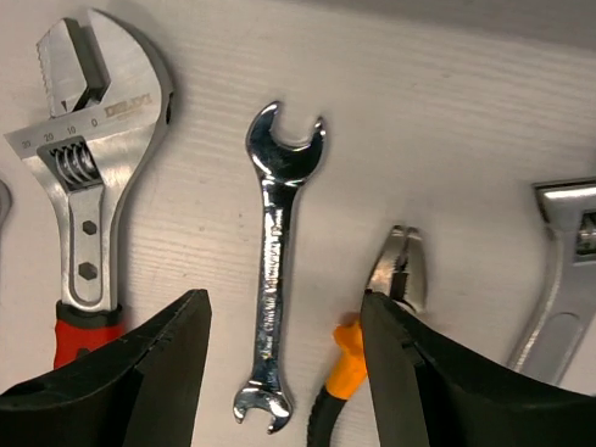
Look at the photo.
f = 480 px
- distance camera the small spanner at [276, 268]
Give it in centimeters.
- about 20.6 centimeters
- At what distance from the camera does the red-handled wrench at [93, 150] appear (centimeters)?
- about 18.2 centimeters
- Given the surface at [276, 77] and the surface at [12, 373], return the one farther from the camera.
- the surface at [12, 373]
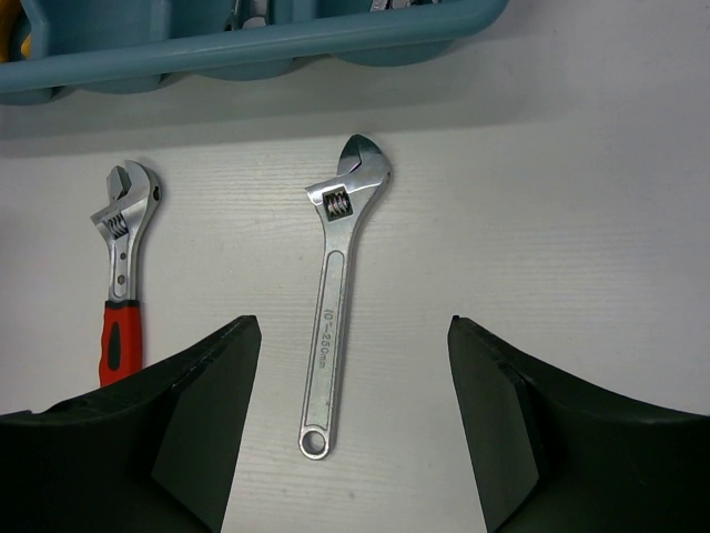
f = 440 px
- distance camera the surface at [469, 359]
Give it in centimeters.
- about 12.2 centimeters
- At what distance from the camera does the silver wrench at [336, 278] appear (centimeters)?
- about 33.0 centimeters
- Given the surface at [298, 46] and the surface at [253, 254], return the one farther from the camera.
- the surface at [253, 254]
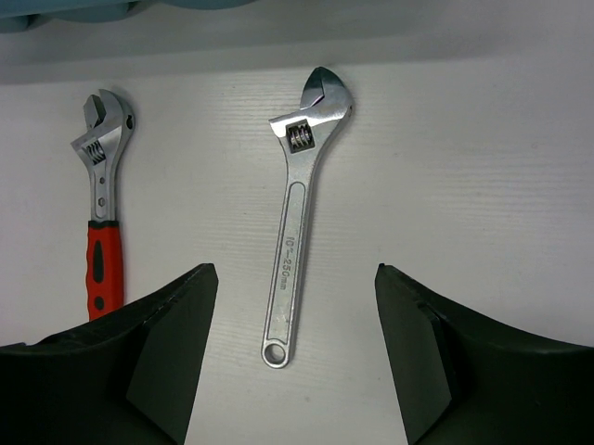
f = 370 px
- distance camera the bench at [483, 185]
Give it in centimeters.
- about 26.0 centimeters
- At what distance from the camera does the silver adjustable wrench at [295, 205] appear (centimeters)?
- about 29.3 centimeters
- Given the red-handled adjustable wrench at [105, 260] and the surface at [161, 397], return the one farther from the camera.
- the red-handled adjustable wrench at [105, 260]
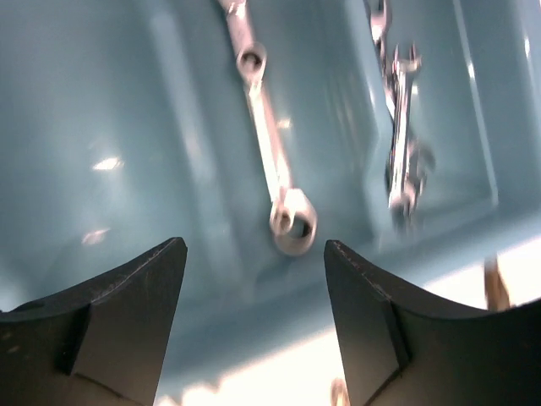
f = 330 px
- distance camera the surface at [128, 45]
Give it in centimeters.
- about 21.9 centimeters
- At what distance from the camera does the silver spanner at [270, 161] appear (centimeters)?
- about 25.7 centimeters
